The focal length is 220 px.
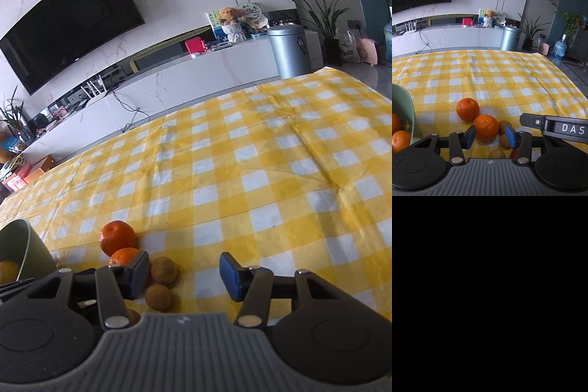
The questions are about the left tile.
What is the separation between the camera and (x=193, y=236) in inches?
9.31

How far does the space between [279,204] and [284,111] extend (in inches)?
7.97

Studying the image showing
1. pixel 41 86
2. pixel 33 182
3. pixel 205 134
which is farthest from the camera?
pixel 41 86

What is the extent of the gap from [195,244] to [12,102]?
7.989 feet

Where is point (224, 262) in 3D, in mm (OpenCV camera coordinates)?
(16, 37, 122)

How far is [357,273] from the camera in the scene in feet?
0.475

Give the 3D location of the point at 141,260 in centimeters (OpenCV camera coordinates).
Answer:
(-3.0, 3.6, 12.1)

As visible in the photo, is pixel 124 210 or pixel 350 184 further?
pixel 124 210

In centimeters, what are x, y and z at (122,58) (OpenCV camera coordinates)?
(-57.6, -112.7, 151.4)

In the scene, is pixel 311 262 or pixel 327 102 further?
pixel 327 102

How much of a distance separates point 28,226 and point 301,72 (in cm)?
156.0

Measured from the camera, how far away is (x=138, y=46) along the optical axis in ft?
4.802

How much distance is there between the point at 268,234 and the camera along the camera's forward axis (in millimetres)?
205

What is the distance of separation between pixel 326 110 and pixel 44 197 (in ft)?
2.009

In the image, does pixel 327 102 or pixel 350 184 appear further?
pixel 327 102

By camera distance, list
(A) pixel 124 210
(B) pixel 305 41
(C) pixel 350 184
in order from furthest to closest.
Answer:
(B) pixel 305 41 → (A) pixel 124 210 → (C) pixel 350 184

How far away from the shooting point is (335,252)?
0.165m

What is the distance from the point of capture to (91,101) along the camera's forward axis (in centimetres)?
156.3

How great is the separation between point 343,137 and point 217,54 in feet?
4.633

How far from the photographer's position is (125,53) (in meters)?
1.498

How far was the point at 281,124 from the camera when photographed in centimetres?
31.7

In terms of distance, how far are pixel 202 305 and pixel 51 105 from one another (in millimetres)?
2297

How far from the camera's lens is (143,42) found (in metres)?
1.446
